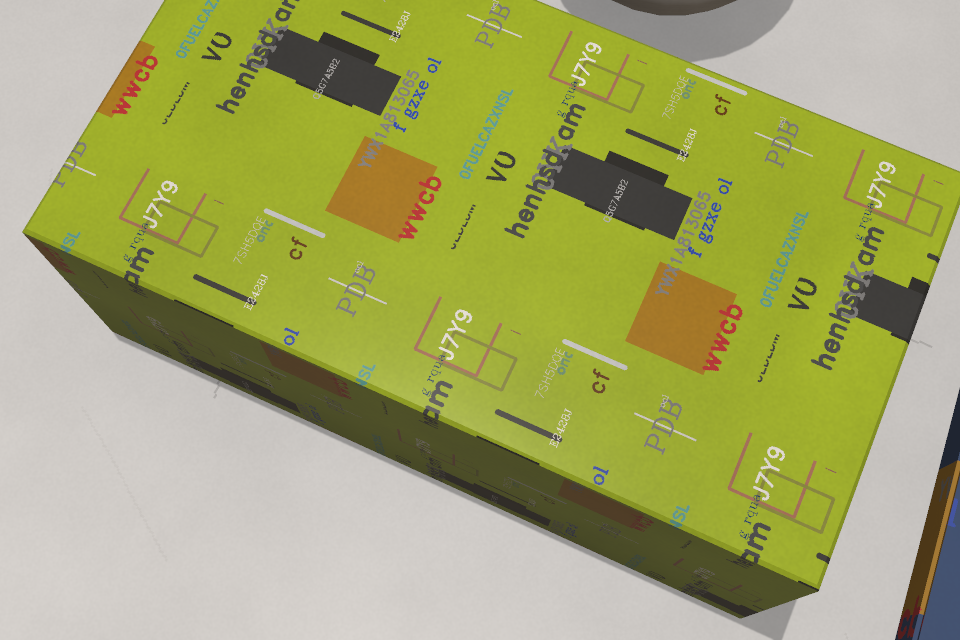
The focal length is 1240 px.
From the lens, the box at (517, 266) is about 232 millimetres away.
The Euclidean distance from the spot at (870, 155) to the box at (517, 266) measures 72 millimetres.
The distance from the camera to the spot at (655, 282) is 232 millimetres.
